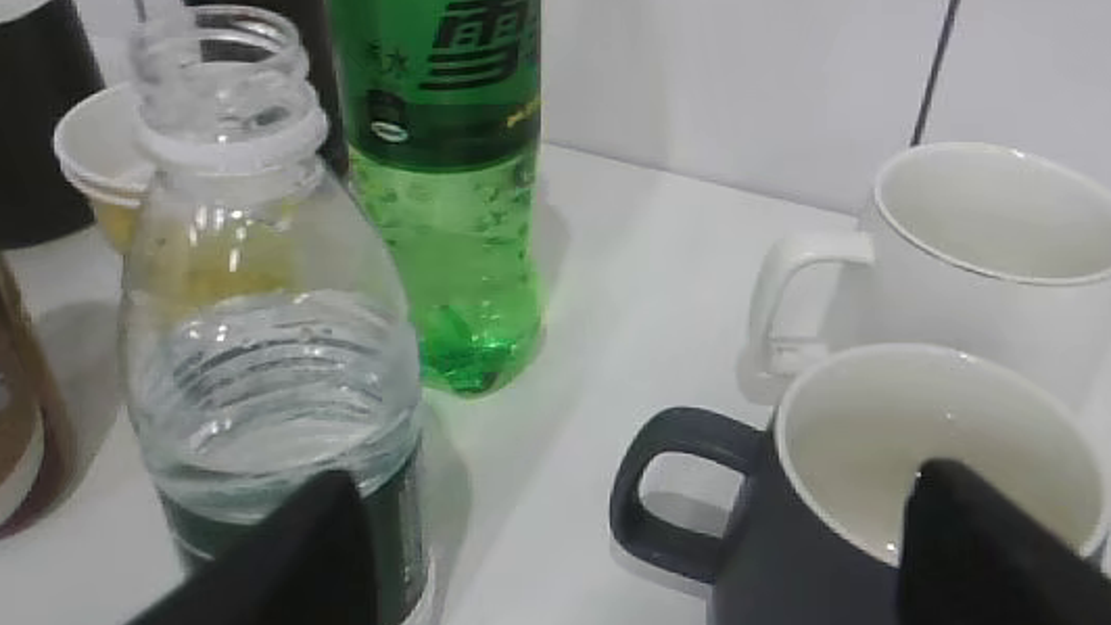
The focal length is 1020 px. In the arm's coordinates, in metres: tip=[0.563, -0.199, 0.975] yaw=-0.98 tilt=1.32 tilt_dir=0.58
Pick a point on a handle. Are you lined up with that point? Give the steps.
Handle: pixel (713, 435)
Where the gripper would land, going straight down: below the image
Gap right in the image ≈ 0.022 m
Gap up in the image ≈ 0.107 m
Image right, in the arm's axes = (cos(yaw), sin(yaw)) = (cos(-0.98), sin(-0.98)) = (0.557, -0.830)
Image up, in the arm's axes = (-sin(yaw), cos(yaw)) = (0.830, 0.557)
Move = gap right · image right + gap up · image up = 0.022 · (0.557, -0.830) + 0.107 · (0.830, 0.557) = (0.101, 0.041) m
Goal = tip + move = (0.563, -0.199) + (0.101, 0.041) = (0.664, -0.158) m
Distance to move = √(0.101² + 0.041²) = 0.109 m
Lined up (within 0.02 m)? 0.109 ≥ 0.02, so no
